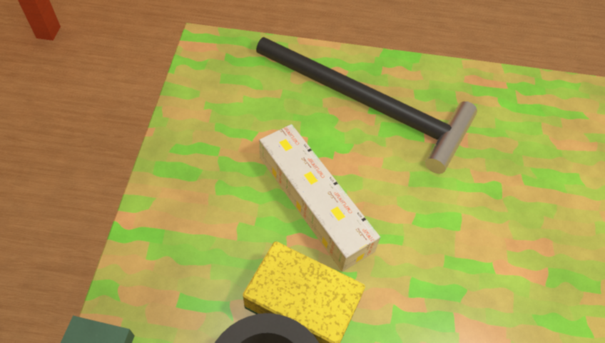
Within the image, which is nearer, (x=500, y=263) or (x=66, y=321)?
(x=500, y=263)

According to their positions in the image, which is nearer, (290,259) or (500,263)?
(290,259)

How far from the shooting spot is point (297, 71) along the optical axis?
29.38 inches

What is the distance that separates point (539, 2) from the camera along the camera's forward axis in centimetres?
225.5

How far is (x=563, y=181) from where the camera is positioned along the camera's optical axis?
0.68 m

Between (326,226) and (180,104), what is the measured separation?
0.28 meters

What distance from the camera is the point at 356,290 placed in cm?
54.7

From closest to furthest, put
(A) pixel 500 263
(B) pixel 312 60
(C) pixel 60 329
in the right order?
(A) pixel 500 263 < (B) pixel 312 60 < (C) pixel 60 329

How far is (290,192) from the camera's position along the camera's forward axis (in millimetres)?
629

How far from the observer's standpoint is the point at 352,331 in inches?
22.14

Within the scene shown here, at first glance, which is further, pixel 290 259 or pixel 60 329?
pixel 60 329

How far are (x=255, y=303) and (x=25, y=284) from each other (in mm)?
1205

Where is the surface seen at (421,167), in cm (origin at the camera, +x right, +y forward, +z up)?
(15.1, 68.1, 0.5)

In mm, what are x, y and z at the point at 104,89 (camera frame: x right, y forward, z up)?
(-694, 1878, 287)

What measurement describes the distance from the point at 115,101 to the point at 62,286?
66.9cm

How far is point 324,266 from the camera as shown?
56.0cm

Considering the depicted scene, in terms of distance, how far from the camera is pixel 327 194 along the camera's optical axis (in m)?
0.61

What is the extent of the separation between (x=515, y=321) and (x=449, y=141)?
225mm

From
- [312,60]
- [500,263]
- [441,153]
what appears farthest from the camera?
[312,60]

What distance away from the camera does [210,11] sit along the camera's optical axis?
212.4 cm

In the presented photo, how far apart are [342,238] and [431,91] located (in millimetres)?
289

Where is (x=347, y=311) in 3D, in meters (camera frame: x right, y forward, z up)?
(0.045, 0.535, -0.139)

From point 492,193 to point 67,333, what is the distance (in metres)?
0.50
